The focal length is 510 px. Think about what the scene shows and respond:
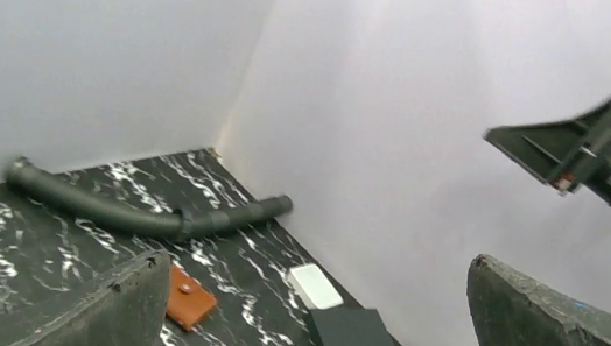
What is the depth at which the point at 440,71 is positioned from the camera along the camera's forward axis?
87.7cm

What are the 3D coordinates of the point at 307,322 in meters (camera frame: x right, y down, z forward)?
(0.004, 0.279, 0.928)

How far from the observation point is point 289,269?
102.7 cm

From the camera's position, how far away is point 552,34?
0.753 m

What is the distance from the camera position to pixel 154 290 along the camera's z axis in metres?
0.139

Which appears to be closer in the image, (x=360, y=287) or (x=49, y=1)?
(x=49, y=1)

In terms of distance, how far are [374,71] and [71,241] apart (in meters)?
0.615

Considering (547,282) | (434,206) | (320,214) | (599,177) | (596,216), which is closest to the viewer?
(599,177)

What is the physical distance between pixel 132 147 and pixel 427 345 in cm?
73.6

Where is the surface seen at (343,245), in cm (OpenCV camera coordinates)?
(8.3, 15.6, 107.6)

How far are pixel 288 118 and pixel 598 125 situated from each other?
2.418 ft

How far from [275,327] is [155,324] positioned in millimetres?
787

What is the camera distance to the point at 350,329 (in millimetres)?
927

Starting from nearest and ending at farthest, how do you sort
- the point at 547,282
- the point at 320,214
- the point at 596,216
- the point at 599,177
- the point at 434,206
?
1. the point at 599,177
2. the point at 596,216
3. the point at 547,282
4. the point at 434,206
5. the point at 320,214

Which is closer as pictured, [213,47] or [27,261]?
[27,261]

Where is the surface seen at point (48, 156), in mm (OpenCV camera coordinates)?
(-469, -29, 938)

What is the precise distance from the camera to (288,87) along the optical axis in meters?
1.097

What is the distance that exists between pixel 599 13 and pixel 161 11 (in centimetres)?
70.6

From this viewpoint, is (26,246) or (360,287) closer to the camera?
(26,246)

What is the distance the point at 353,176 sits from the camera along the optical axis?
102.7 cm

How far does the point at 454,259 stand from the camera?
91.8 centimetres

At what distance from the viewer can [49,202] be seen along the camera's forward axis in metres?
0.880

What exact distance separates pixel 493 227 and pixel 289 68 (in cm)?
53.0
